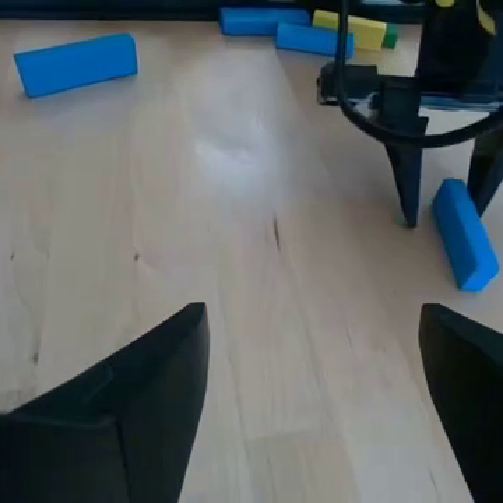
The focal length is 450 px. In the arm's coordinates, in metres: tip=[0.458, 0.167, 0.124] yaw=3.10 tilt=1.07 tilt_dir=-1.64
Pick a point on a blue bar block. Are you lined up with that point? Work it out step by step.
Blue bar block: at (249, 23)
Going straight down, the gripper lands at: (281, 470)
Error right in the picture ~ -0.030 m
Error up in the picture ~ 0.397 m
Picture right, in the arm's axes = (cos(yaw), sin(yaw)) = (cos(3.10), sin(3.10)) = (-0.999, 0.042)
Picture up, in the arm's axes = (-sin(yaw), cos(yaw)) = (-0.042, -0.999)
Move = error right * picture right + error up * picture up = -0.030 * (-0.999, 0.042) + 0.397 * (-0.042, -0.999) = (0.013, -0.398) m
New position = tip + move = (0.458, 0.167) + (0.013, -0.398) = (0.471, -0.231) m
Length of the move = sqrt(0.013**2 + (-0.398)**2) = 0.398 m
Lined up (within 0.02 m)? 0.398 >= 0.02, so no
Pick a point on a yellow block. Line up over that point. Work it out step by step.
Yellow block: at (366, 28)
Going straight down, the gripper lands at: (281, 470)
Error right in the picture ~ 0.086 m
Error up in the picture ~ 0.402 m
Picture right, in the arm's axes = (cos(yaw), sin(yaw)) = (cos(3.10), sin(3.10)) = (-0.999, 0.042)
Picture up, in the arm's axes = (-sin(yaw), cos(yaw)) = (-0.042, -0.999)
Move = error right * picture right + error up * picture up = 0.086 * (-0.999, 0.042) + 0.402 * (-0.042, -0.999) = (-0.103, -0.398) m
New position = tip + move = (0.458, 0.167) + (-0.103, -0.398) = (0.355, -0.231) m
Length of the move = sqrt((-0.103)**2 + (-0.398)**2) = 0.411 m
Lined up already (within 0.02 m)? 0.411 >= 0.02, so no
